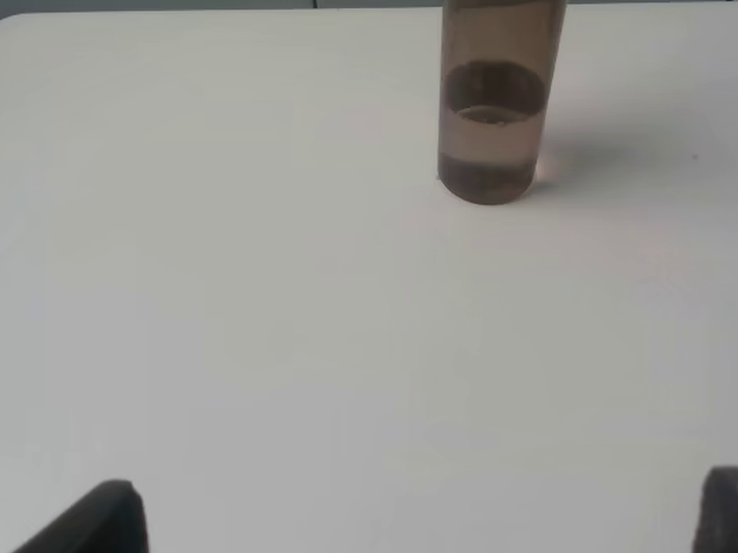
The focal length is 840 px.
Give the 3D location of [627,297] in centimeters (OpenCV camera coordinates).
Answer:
(14.1, 1.1, 45.9)

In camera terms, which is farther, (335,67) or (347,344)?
(335,67)

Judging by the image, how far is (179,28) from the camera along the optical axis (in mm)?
632

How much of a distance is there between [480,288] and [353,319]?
0.241 feet

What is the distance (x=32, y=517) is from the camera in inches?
14.83

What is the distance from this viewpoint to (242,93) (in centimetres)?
58.1

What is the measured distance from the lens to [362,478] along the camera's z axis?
38.7 centimetres

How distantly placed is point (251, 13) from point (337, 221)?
9.28 inches

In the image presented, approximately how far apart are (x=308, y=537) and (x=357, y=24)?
0.41 meters

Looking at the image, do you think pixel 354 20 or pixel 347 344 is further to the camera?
pixel 354 20

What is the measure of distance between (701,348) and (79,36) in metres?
0.47

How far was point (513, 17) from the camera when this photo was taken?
0.42m

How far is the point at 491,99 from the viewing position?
45.8cm

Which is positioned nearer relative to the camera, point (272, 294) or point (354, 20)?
point (272, 294)

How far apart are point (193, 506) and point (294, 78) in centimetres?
32.6

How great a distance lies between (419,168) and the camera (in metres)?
0.53

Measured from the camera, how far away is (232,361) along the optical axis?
0.43 meters

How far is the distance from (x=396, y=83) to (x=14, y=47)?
0.27 m

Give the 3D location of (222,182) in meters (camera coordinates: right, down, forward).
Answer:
(-0.090, -0.058, 0.521)

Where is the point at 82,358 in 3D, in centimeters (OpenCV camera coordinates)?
(-14.6, 4.2, 43.3)

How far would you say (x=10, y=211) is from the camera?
1.652 feet
